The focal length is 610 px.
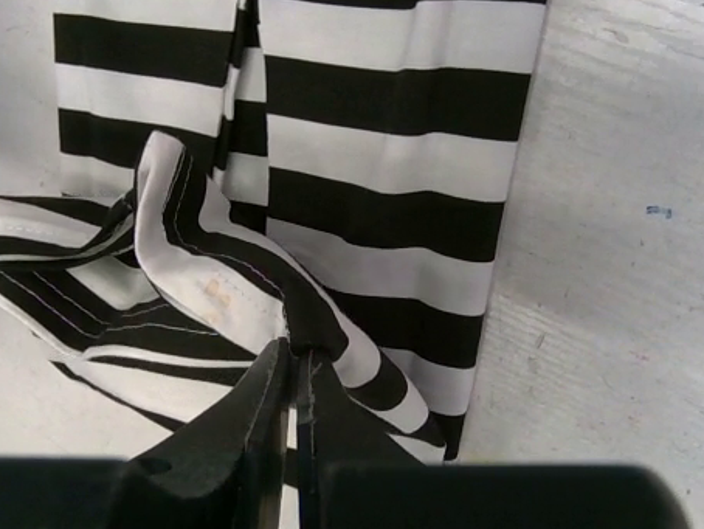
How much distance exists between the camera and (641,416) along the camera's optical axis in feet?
0.640

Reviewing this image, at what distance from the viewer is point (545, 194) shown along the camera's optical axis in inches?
7.57

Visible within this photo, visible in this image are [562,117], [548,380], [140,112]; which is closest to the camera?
[562,117]

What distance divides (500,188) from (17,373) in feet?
0.974

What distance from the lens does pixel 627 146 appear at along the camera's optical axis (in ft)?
0.589

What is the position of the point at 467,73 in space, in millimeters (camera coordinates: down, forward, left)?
(-58, 189, -35)

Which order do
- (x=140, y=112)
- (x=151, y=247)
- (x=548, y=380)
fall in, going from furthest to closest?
1. (x=140, y=112)
2. (x=548, y=380)
3. (x=151, y=247)

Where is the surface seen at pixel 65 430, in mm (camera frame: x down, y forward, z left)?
(95, 335, 164)

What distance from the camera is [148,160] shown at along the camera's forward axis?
179mm

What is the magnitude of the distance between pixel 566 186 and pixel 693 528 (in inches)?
4.62

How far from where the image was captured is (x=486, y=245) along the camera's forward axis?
0.654 ft

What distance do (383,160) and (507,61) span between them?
0.050 metres

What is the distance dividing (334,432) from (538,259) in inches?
5.09

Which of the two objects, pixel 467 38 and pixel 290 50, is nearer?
pixel 467 38

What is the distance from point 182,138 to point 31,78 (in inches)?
3.70

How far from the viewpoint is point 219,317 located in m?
0.156

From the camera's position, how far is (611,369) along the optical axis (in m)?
0.196

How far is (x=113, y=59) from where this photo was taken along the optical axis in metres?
0.249

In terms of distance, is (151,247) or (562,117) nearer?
(151,247)

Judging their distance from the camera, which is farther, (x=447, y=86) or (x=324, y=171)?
(x=324, y=171)

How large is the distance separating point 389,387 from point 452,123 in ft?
0.279

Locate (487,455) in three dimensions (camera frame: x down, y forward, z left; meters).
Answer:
(0.070, 0.222, -0.050)

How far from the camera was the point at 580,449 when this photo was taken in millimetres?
206
